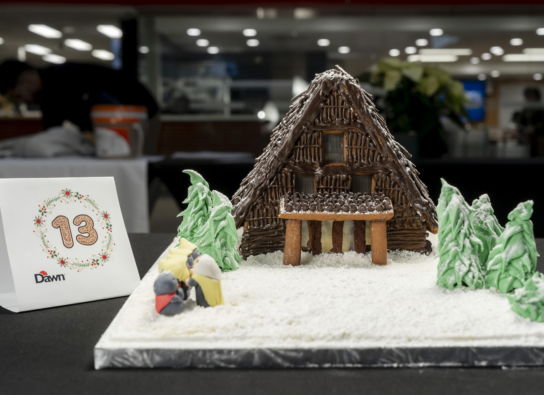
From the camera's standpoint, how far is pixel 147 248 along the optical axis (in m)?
1.40

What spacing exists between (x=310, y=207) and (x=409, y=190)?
0.26m

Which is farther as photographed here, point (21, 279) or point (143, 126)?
point (143, 126)

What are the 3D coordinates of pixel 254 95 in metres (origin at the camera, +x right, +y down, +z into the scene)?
(-0.15, -0.87, 3.76)

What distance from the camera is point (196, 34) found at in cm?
365

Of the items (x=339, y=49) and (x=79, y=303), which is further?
(x=339, y=49)

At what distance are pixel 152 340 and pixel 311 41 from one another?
3.39 meters

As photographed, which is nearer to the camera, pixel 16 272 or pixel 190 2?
pixel 16 272

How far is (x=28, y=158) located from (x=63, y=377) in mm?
2031

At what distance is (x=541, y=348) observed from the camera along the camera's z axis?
667 millimetres

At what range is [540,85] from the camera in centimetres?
362

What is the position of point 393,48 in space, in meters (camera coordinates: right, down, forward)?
(1.01, -1.24, 3.64)

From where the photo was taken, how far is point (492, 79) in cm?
358

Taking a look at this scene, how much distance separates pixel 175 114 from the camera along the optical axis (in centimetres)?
384

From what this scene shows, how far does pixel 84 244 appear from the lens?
3.04 ft

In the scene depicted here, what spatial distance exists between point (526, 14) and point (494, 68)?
452mm

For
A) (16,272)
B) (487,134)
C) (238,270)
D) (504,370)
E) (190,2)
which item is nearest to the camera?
(504,370)

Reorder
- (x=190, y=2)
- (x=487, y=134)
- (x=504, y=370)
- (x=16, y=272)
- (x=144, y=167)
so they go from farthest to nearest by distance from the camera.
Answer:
(x=190, y=2) → (x=487, y=134) → (x=144, y=167) → (x=16, y=272) → (x=504, y=370)

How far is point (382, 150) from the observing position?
109 cm

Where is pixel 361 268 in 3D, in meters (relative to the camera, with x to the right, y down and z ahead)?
(0.21, 0.17, 1.02)

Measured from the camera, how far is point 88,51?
12.7 ft

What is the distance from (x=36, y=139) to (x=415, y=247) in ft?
6.61

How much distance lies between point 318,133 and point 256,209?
0.25 meters
